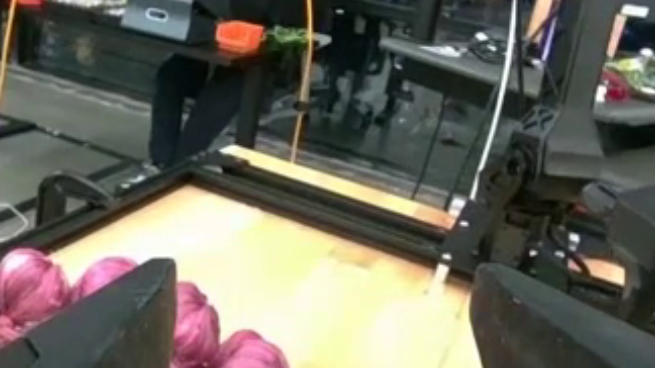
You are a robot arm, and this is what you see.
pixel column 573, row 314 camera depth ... 0.09 metres.
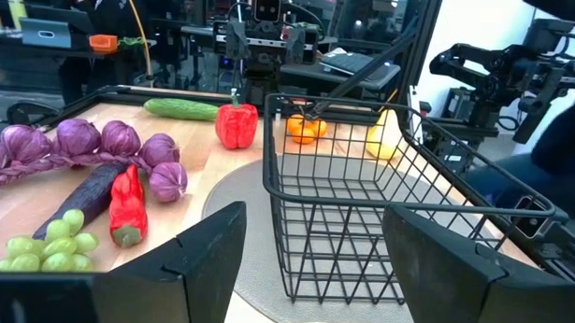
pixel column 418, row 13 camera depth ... 0.74 metres.
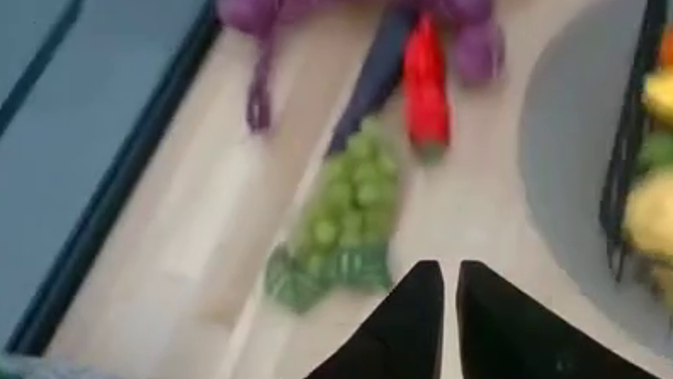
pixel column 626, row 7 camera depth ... 0.51 metres.
